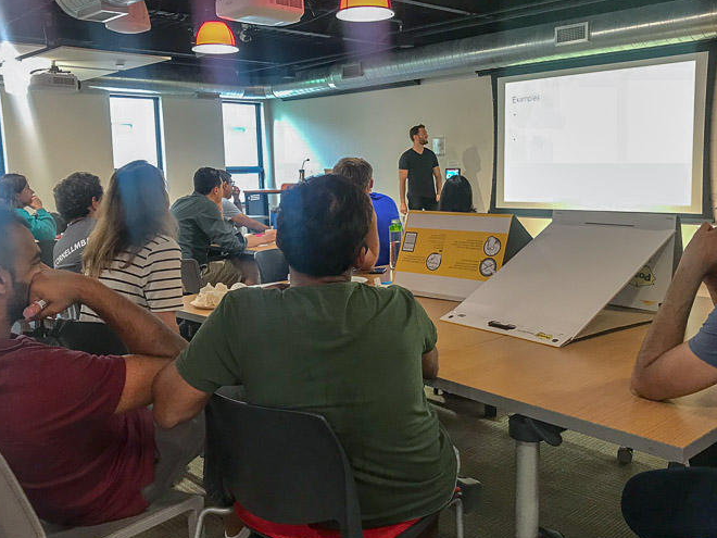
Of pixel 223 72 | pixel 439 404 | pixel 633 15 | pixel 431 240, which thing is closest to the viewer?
pixel 431 240

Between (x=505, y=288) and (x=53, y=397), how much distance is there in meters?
1.40

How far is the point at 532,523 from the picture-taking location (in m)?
1.55

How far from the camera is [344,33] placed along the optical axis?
735 cm

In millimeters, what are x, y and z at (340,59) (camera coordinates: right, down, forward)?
(-231, -2740, 8618)

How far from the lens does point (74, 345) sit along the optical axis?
7.00ft

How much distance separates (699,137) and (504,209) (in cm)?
218

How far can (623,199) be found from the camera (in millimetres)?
6189

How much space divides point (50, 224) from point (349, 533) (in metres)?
4.28

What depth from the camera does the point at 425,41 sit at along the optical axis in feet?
25.7

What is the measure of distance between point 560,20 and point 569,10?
19 centimetres

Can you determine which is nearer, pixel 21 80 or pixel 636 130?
pixel 636 130

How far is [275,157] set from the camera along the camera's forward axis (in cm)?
1065

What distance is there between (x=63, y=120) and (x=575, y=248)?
25.7 feet

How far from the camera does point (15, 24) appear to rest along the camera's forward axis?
254 inches

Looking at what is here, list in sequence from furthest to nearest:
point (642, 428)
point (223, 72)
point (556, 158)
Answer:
point (223, 72) → point (556, 158) → point (642, 428)

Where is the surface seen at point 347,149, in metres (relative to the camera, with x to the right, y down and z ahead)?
(-0.16, -1.67, 9.20)

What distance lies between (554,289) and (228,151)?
29.8 ft

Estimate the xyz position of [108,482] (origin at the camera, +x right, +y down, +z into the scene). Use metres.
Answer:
(-0.54, 0.46, 1.44)

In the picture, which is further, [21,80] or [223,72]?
[223,72]

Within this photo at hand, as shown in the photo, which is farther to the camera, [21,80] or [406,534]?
[21,80]

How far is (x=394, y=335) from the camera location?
132cm

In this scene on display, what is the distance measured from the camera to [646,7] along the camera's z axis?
5257 mm
